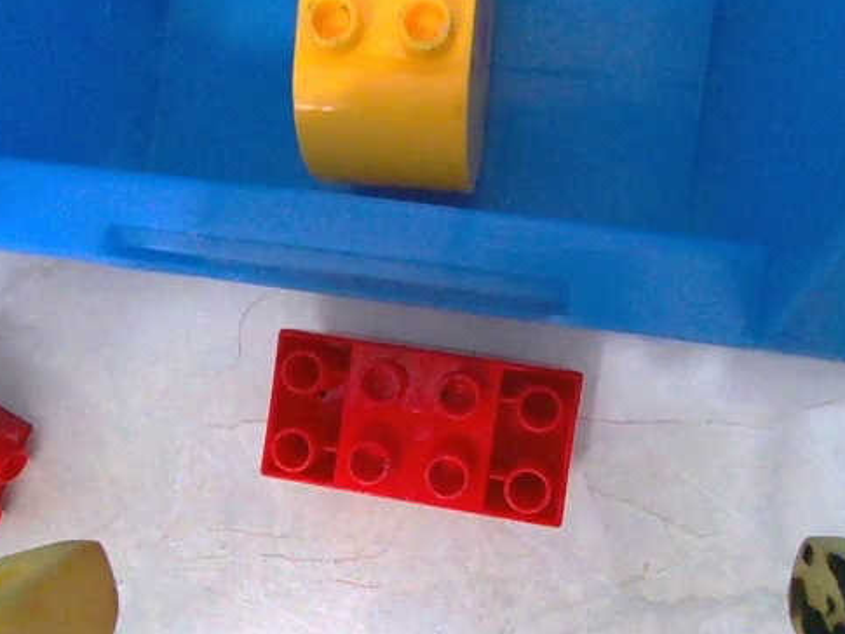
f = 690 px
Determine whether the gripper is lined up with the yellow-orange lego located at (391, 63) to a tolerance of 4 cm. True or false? false
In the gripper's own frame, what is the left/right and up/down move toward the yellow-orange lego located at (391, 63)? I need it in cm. 1.0 cm to the left; 6.0 cm up
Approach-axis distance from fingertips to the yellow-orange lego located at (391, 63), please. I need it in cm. ~5.6 cm
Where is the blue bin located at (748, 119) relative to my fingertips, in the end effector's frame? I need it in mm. 51 mm to the right; 52 mm up; 51 mm forward
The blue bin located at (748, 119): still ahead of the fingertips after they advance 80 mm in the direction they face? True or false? false
